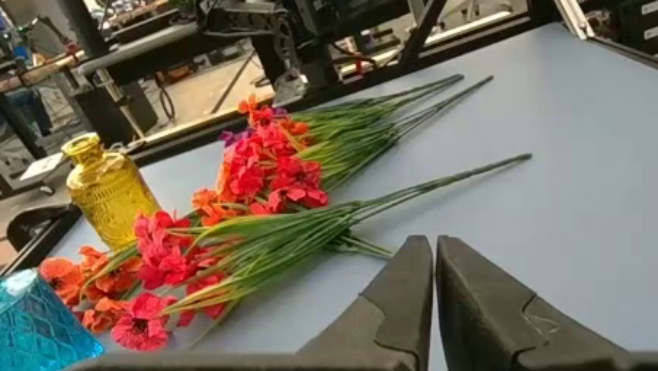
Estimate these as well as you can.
I'm aiming for the yellow vase: left or right from here?

left

Please give the horizontal and the vertical move that line up the jaws with the red flower at x=140, y=330.

left by 19.5 cm and down by 17.0 cm

Tell me how much farther the gripper must advance to line up with the yellow vase.

roughly 32.1 cm

What's the camera's distance to the red flower at x=140, y=330?

roughly 34.3 cm

